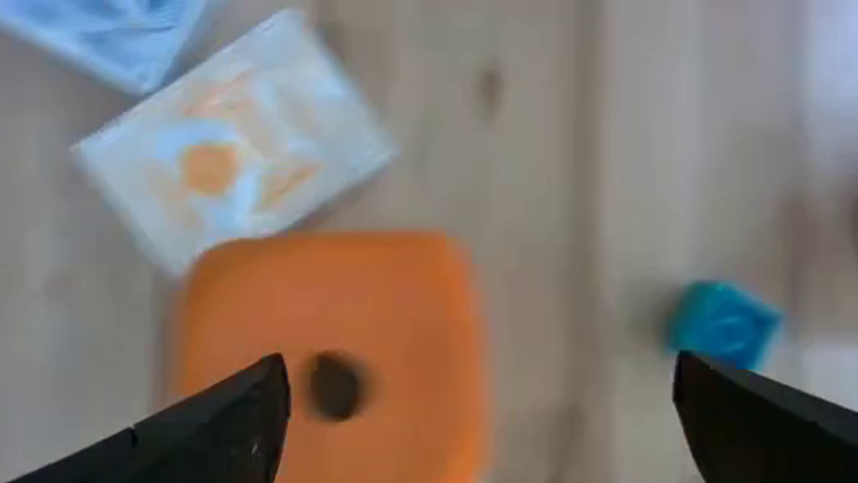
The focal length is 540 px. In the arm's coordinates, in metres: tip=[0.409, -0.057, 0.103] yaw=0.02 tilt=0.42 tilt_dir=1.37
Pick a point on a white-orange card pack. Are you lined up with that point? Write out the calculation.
White-orange card pack: at (239, 149)
Spot straight below the gripper: (473, 369)
Error right in the image ≈ -0.076 m
Error up in the image ≈ 0.074 m
Image right, in the arm's axes = (cos(yaw), sin(yaw)) = (cos(0.02), sin(0.02)) = (1.000, 0.020)
Image up, in the arm's axes = (-sin(yaw), cos(yaw)) = (-0.020, 1.000)
Move = error right × image right + error up × image up = -0.076 × (1.000, 0.020) + 0.074 × (-0.020, 1.000) = (-0.077, 0.072) m
New position = tip + move = (0.409, -0.057) + (-0.077, 0.072) = (0.332, 0.015) m
Length of the move = √((-0.077)² + 0.072²) = 0.105 m
Lined up (within 0.02 m)? 0.105 ≥ 0.02, so no
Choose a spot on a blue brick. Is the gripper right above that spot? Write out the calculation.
Blue brick: at (727, 323)
Spot straight below the gripper: (473, 369)
Error right in the image ≈ 0.113 m
Error up in the image ≈ 0.012 m
Image right, in the arm's axes = (cos(yaw), sin(yaw)) = (cos(0.02), sin(0.02)) = (1.000, 0.020)
Image up, in the arm's axes = (-sin(yaw), cos(yaw)) = (-0.020, 1.000)
Move = error right × image right + error up × image up = 0.113 × (1.000, 0.020) + 0.012 × (-0.020, 1.000) = (0.113, 0.014) m
New position = tip + move = (0.409, -0.057) + (0.113, 0.014) = (0.522, -0.043) m
Length of the move = √(0.113² + 0.014²) = 0.114 m
Lined up (within 0.02 m)? 0.114 ≥ 0.02, so no
